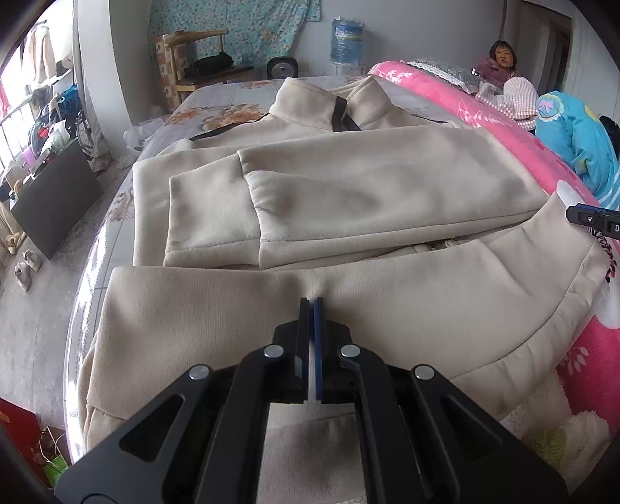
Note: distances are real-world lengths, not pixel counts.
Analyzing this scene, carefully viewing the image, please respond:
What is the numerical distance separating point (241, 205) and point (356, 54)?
6.336 ft

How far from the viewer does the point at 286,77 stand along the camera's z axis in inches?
57.56

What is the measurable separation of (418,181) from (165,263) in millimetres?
217

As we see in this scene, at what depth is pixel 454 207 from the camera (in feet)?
0.561

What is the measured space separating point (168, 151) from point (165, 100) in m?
1.783

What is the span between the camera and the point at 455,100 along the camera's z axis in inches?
16.57

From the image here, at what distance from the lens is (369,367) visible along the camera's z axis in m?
0.069

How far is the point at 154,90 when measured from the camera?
47.67 inches

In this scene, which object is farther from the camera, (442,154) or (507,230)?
(442,154)

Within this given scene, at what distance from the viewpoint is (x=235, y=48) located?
4.249 ft

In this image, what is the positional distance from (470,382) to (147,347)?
0.574 ft

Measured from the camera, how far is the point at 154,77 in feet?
3.796

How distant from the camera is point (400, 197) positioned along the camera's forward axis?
0.604 ft

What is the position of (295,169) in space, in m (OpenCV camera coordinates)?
(-0.015, -0.070, 0.206)

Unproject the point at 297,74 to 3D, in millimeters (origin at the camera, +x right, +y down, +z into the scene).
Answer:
(-106, -1305, 1459)

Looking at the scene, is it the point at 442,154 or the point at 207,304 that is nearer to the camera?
the point at 207,304

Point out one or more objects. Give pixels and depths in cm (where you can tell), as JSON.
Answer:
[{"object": "seated woman", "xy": [502, 62]}, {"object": "cream jacket", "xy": [349, 194], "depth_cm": 18.5}]
